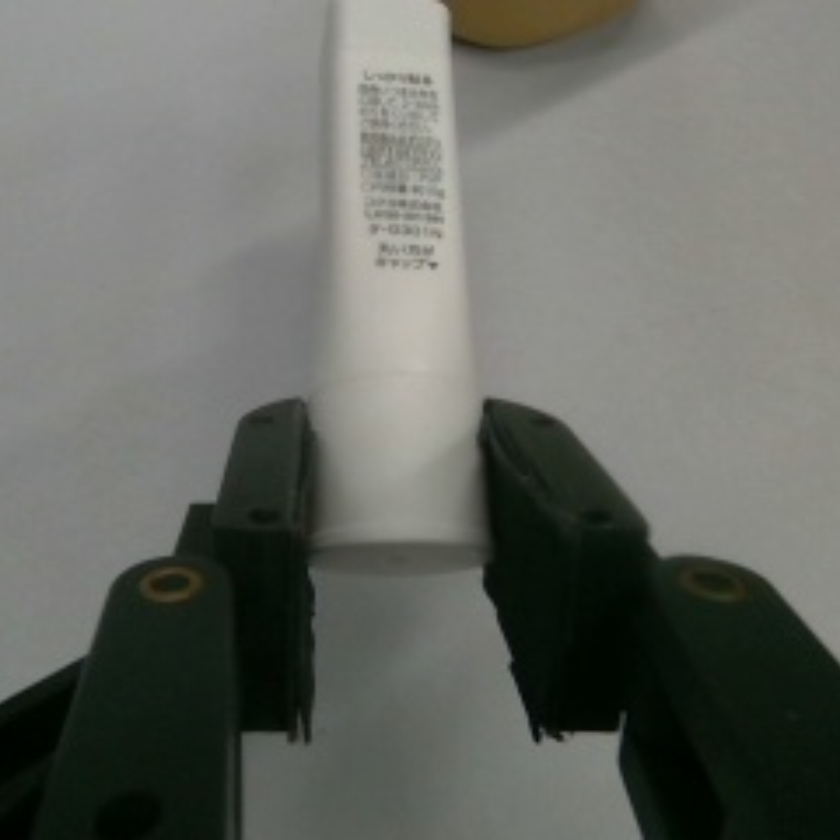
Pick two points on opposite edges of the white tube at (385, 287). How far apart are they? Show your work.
Physical span ≈ 1.7 cm
Edges: (327, 287), (467, 287)
Span in pixels = 467 - 327 = 140 px
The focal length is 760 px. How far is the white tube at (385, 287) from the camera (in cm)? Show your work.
Depth = focal length · physical span / span in pixels = 760 · 1.7 / 140 = 9.2 cm
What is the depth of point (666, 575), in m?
0.069
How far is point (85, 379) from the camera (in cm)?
14.1
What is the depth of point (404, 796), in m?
0.122
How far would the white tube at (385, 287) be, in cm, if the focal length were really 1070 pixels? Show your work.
Depth = focal length · physical span / span in pixels = 1070 · 1.7 / 140 = 13.0 cm
